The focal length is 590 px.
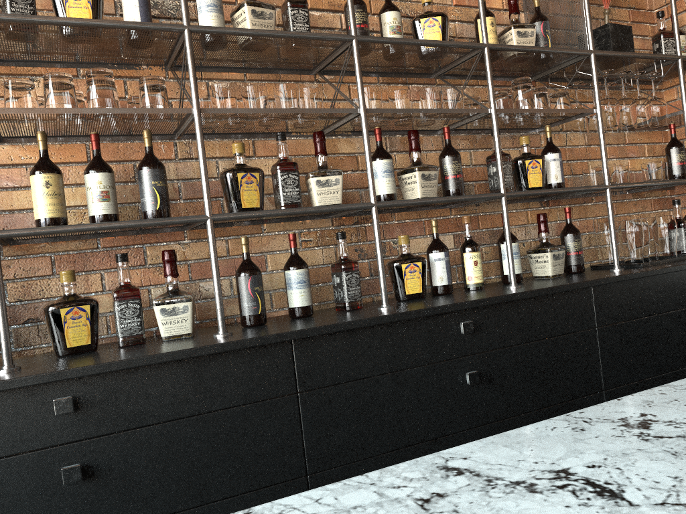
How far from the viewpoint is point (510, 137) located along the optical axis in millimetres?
2760

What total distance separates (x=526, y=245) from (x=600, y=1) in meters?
1.38

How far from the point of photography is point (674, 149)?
291 cm

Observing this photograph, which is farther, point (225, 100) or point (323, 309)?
point (323, 309)

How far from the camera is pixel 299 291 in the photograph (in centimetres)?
202

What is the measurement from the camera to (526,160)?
97.4 inches

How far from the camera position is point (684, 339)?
2.48 metres

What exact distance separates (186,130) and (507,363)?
53.4 inches

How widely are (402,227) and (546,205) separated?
80 centimetres

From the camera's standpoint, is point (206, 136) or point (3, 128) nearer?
point (3, 128)

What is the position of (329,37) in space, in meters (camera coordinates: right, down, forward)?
(-0.05, -0.73, 1.97)

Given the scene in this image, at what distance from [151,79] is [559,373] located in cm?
171

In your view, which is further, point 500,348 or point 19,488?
point 500,348

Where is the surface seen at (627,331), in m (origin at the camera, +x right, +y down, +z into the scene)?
(1.12, 0.29, 2.33)

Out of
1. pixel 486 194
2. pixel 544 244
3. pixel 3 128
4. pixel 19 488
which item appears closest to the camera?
pixel 19 488

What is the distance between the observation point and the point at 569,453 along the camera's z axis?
0.53 m

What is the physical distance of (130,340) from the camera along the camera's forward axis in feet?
5.83

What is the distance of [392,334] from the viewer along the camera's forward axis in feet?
6.18

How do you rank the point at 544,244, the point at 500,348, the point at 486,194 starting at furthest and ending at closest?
the point at 544,244, the point at 486,194, the point at 500,348

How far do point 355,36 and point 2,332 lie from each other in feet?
4.59

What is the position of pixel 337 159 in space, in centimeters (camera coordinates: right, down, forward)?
(-2, -39, 236)

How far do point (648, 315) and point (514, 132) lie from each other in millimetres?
995

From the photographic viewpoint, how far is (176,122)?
82.8 inches
